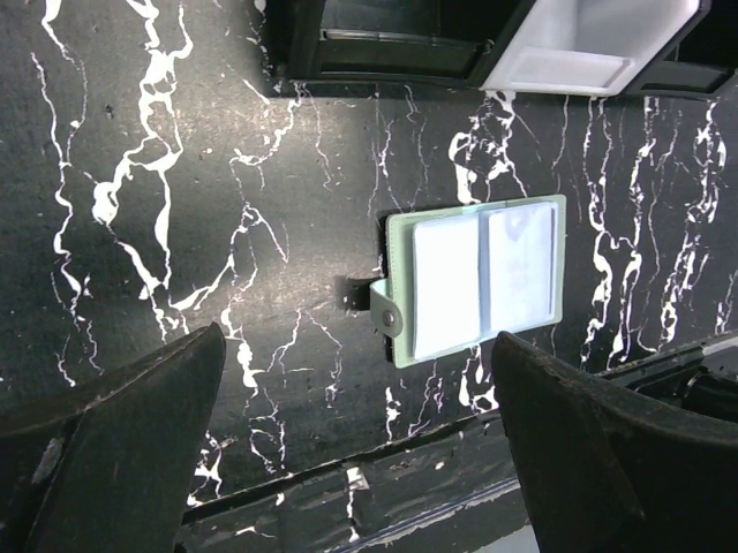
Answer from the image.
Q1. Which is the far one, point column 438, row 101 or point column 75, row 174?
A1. point column 438, row 101

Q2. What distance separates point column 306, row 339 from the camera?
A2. 11.1 inches

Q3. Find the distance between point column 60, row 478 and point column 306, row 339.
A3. 8.4 inches

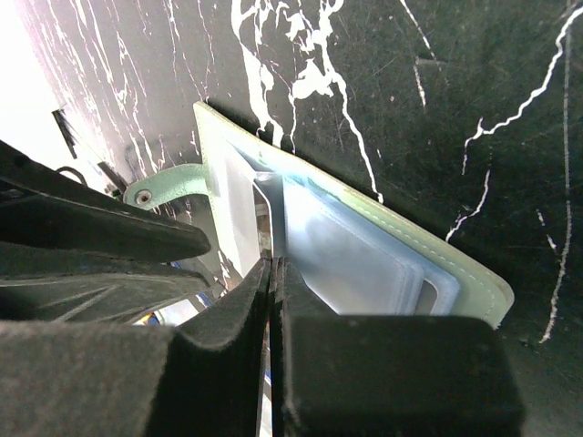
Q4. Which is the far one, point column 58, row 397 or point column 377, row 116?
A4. point column 377, row 116

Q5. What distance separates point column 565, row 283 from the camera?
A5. 3.2 inches

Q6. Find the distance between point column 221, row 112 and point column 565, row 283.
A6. 5.7 inches

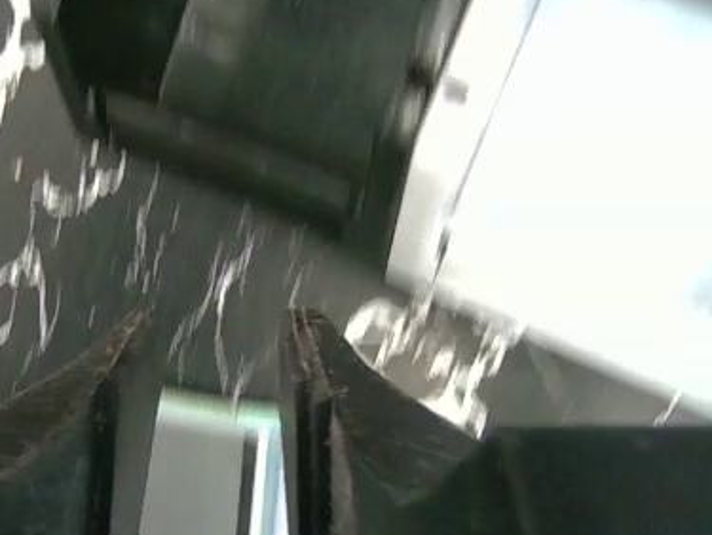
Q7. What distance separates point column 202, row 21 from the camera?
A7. 10.9 inches

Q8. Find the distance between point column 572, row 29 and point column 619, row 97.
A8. 1.1 inches

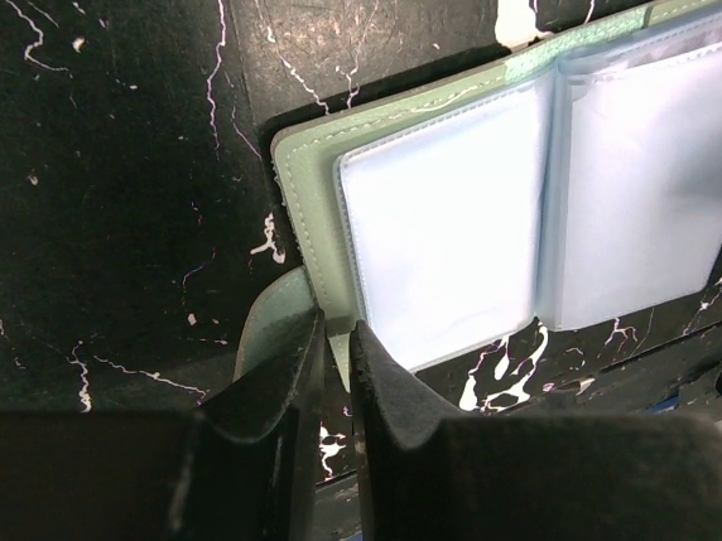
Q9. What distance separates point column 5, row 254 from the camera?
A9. 4.1 inches

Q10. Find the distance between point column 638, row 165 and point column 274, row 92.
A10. 4.2 inches

